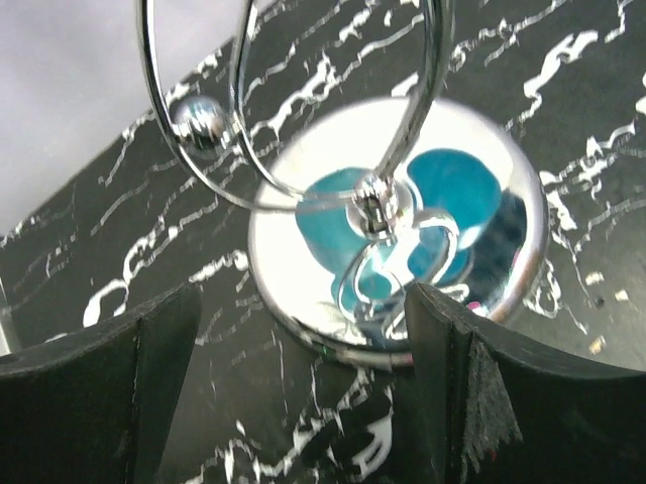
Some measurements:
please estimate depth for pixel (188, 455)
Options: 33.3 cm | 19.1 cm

19.1 cm

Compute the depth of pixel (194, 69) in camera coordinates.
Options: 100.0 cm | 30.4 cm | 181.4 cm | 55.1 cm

30.4 cm

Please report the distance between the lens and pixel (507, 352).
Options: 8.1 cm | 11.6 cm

8.1 cm

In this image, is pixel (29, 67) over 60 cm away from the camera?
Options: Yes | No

No

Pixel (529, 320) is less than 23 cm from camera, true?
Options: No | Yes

Yes

